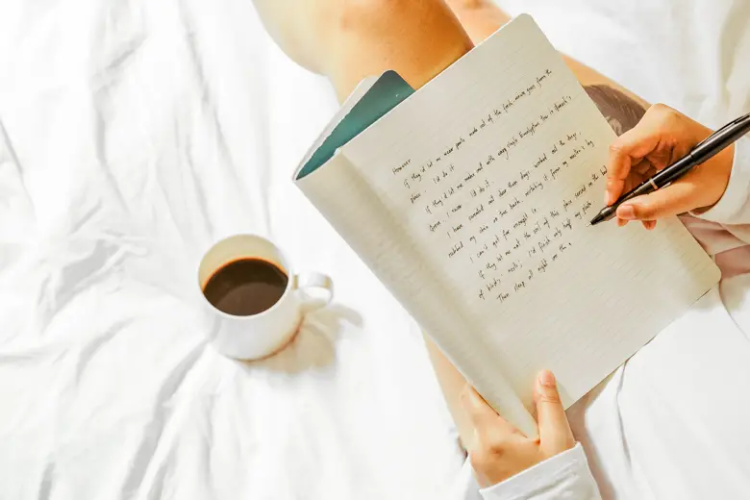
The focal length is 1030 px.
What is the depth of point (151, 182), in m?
0.956
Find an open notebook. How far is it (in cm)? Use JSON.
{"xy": [503, 220], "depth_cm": 70.6}
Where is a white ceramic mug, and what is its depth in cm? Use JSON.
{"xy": [267, 320], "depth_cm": 82.8}
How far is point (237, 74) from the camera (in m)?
1.018
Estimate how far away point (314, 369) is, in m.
0.886
